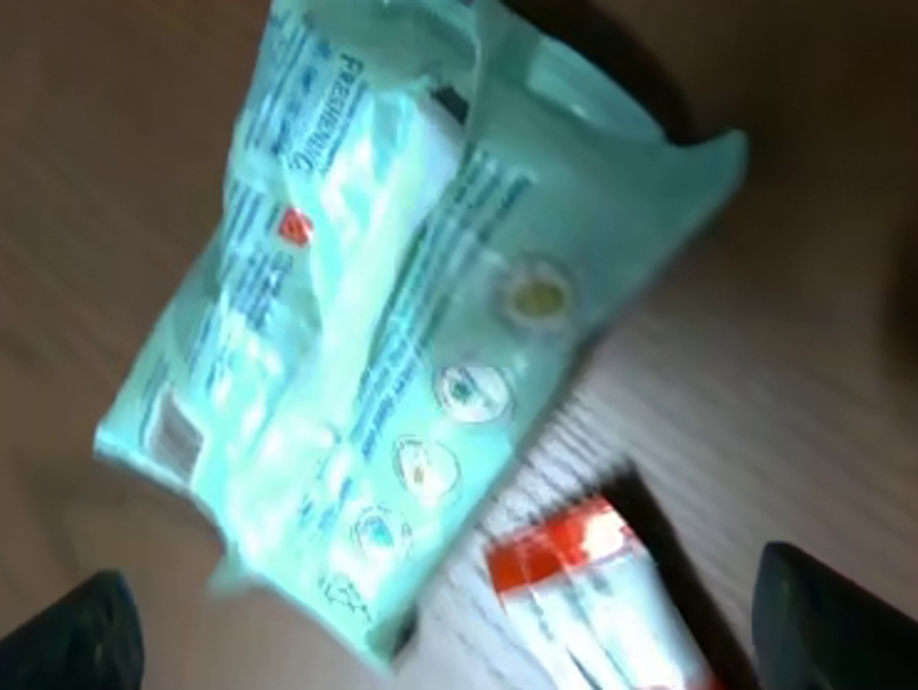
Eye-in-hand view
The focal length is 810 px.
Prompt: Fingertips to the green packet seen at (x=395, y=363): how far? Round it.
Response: approx. 5 cm

